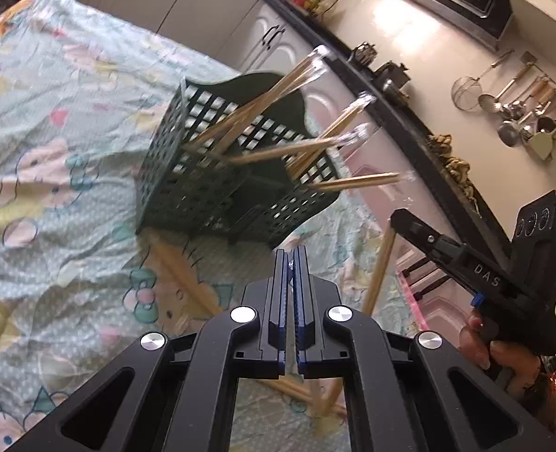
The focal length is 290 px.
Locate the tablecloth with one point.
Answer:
[30,221]

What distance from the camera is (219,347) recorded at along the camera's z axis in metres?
0.07

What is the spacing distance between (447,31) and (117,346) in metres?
1.63

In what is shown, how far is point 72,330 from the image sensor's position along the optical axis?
154 millimetres

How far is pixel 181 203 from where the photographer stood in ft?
0.77

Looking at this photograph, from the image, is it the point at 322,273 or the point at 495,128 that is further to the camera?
the point at 495,128

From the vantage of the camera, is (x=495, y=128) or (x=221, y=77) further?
(x=495, y=128)

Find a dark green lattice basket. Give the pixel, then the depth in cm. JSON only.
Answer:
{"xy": [212, 184], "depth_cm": 22.3}

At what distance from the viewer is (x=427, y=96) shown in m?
1.10

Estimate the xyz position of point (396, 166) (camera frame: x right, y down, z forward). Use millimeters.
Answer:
(294, -141, 658)

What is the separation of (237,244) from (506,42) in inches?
55.54

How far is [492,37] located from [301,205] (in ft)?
4.14

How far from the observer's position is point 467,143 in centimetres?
97.2

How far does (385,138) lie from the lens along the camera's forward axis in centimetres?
68.4

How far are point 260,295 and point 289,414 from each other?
0.20 m

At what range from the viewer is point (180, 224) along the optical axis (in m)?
0.26

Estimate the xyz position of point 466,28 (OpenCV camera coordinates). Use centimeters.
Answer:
(88.2, -88.4, 87.5)

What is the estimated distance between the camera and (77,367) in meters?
0.14
